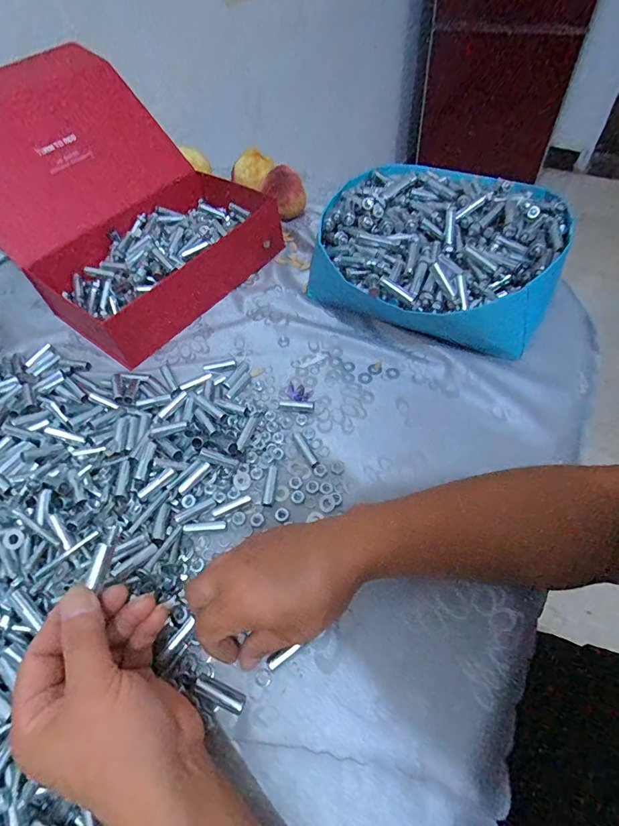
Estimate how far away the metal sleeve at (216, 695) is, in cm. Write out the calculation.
Opposite edges: (193, 682), (243, 707)
True size ≈ 4.2 cm
Size in the image = √((243 - 193)² + (707 - 682)²) = 56 px
Focal length ≈ 410 px
Distance = focal length · true size / size in the image = 410 · 4.2 / 56 = 30.8 cm
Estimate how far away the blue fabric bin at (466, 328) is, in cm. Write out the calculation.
Opposite edges: (317, 235), (553, 296)
True size ≈ 30.5 cm
Size in the image = √((553 - 317)² + (296 - 235)²) = 244 px
Distance = focal length · true size / size in the image = 410 · 30.5 / 244 = 51.2 cm
